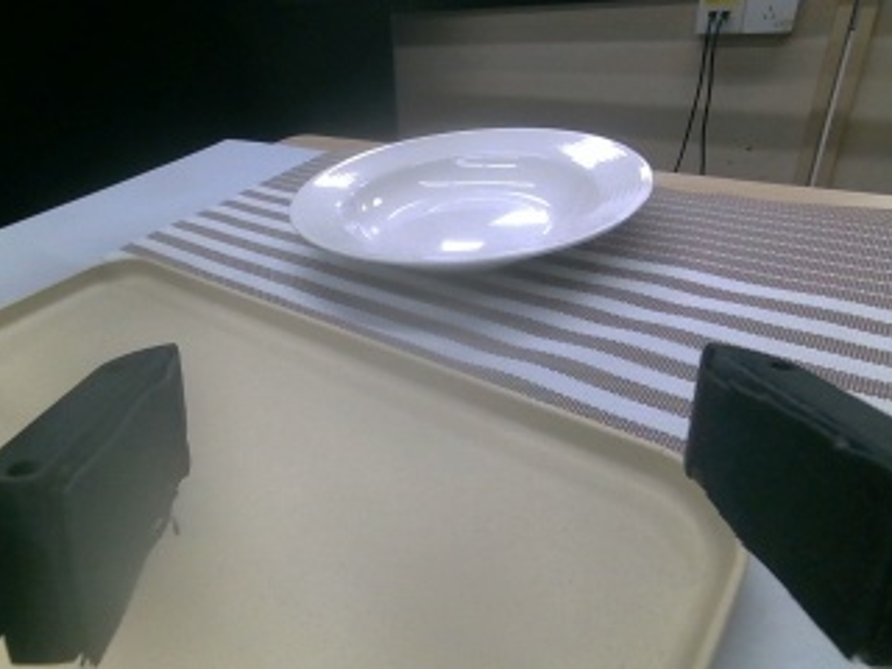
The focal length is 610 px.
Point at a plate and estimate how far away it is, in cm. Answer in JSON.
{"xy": [478, 199], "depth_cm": 40.6}
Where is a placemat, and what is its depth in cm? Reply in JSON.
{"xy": [581, 327], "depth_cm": 28.1}
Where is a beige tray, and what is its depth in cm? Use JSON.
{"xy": [427, 525], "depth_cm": 19.7}
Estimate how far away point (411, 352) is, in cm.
28.4
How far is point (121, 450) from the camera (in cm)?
7.3
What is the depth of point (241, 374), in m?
0.282
